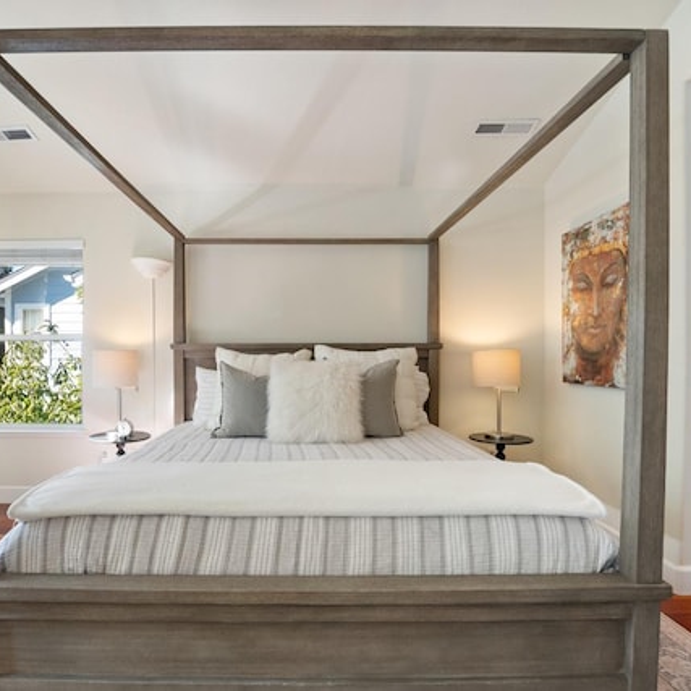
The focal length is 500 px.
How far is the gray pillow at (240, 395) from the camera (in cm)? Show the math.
Opposite edges: (225, 362), (225, 438)
Actual size ≈ 39.5 cm
Size in the image = 438 − 362 = 76 px
Depth = focal length × actual size ÷ size in the image = 500 × 39.5 ÷ 76 = 259.9 cm
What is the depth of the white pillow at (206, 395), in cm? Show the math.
Opposite edges: (209, 368), (205, 428)
Actual size ≈ 36.7 cm
Size in the image = √((209 − 205)² + (428 − 368)²) = 60 px
Depth = focal length × actual size ÷ size in the image = 500 × 36.7 ÷ 60 = 305.8 cm
